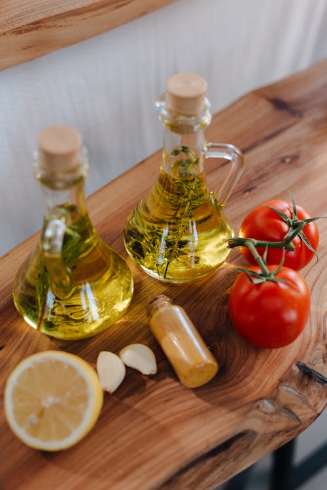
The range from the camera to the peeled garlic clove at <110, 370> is 603 millimetres.
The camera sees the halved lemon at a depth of 560 millimetres.
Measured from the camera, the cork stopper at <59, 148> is 506 millimetres away.
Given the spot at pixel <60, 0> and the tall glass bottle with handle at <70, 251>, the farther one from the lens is the spot at pixel <60, 0>.
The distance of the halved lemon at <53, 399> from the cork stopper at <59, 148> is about 173 millimetres.
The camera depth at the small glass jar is 594 millimetres.
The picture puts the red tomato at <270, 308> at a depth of 591 millimetres.
